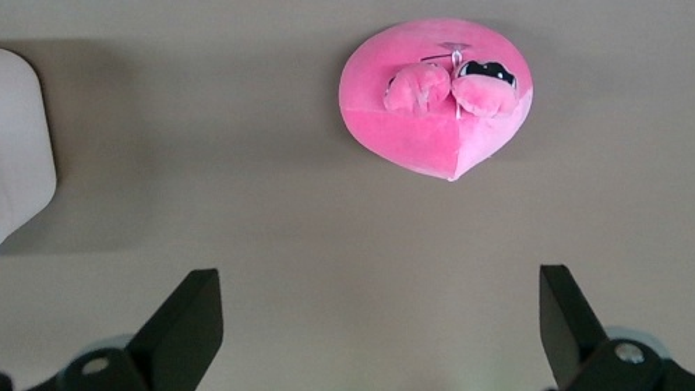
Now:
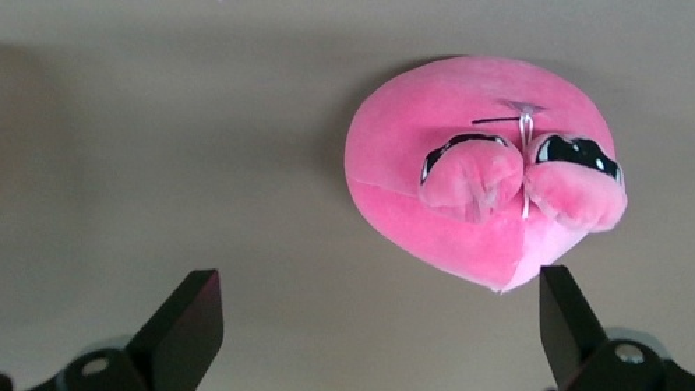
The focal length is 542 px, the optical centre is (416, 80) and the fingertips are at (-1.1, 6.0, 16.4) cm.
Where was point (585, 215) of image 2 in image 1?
[488, 106]
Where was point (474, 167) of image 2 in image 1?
[414, 79]
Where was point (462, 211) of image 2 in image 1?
[411, 109]
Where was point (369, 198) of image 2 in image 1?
[356, 121]
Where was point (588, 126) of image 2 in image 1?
[504, 58]
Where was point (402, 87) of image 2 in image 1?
[375, 42]
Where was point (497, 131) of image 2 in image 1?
[435, 62]
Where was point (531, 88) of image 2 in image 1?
[463, 35]
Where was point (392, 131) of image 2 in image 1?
[368, 71]
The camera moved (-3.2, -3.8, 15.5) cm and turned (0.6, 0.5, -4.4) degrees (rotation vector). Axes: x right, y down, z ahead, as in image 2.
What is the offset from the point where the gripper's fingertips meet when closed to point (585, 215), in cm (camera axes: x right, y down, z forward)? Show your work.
Same point in image 1: (488, 106)
Lens distortion: small
Corrected for the turn = (488, 106) rotated by (-0.6, -0.5, 4.4) degrees = (481, 117)
Parallax in x = 481 - 585 = -104 px
Pixels from centre = 481 - 416 = 65 px
Depth = (focal length * move right - pixels from centre * move ahead) / parallax = (542 * (-3.2) - 65 * 15.5) / (-104) = (-1734.4 - 1007.5) / (-104) = -2741.9 / (-104) = 26.4 cm
Right of the camera = (x - centre x) * depth / focal length = (585 - 416) * 26.4 / 542 = 8.2 cm
Down from the camera = (y - centre y) * depth / focal length = (215 - 80) * 26.4 / 542 = 6.6 cm
From the fingertips = (right, down, depth) - fingertips = (8.2, 6.6, 26.4) - (-1.1, 6.0, 16.4) = (9.3, 0.6, 10.0) cm
Between the fingers? no
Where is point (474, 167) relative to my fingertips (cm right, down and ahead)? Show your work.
Same point in image 1: (414, 79)
Lens distortion: small
Corrected for the turn = (414, 79) rotated by (-0.6, -0.5, 4.4) degrees = (409, 84)
Parallax in y = 84 - 167 = -83 px
Pixels from centre = 84 - 80 = 4 px
Depth = (focal length * move down - pixels from centre * move ahead) / parallax = (542 * (-3.8) - 4 * 15.5) / (-83) = (-2059.6 - 62) / (-83) = -2121.6 / (-83) = 25.6 cm
Right of the camera = (x - centre x) * depth / focal length = (474 - 416) * 25.6 / 542 = 2.7 cm
Down from the camera = (y - centre y) * depth / focal length = (167 - 80) * 25.6 / 542 = 4.1 cm
From the fingertips = (right, down, depth) - fingertips = (2.7, 4.1, 25.6) - (-1.1, 6.0, 16.4) = (3.8, -1.9, 9.2) cm
Between the fingers? no
